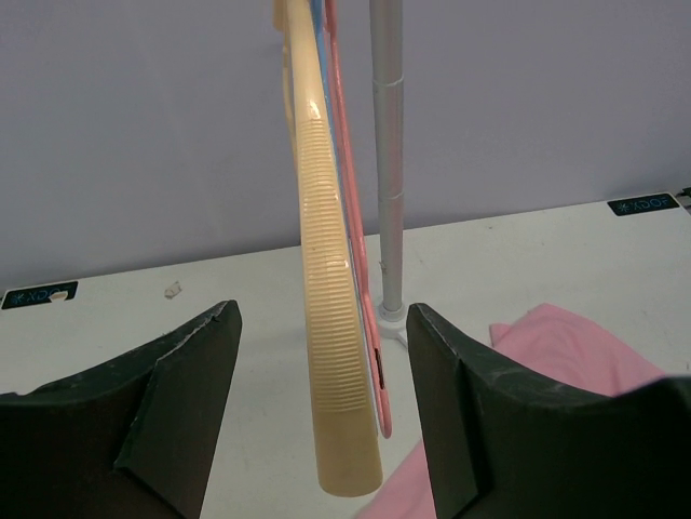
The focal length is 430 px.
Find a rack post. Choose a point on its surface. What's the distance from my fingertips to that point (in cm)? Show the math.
Where the fingertips would meet: at (322, 311), depth ≈ 14.9 cm
Rack post: at (388, 163), depth ≈ 33.8 cm
Ahead = object depth − fingertip depth = 33.8 − 14.9 = 18.9 cm
Right of the fingertips ≈ 4.6 cm
Down from the fingertips ≈ -9.6 cm
Straight-line distance = √(ahead² + right² + down²) = √(18.9² + 4.6² + (-9.6)²) = 21.7 cm
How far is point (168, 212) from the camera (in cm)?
60.4
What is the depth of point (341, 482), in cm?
16.6
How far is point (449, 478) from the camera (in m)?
0.096
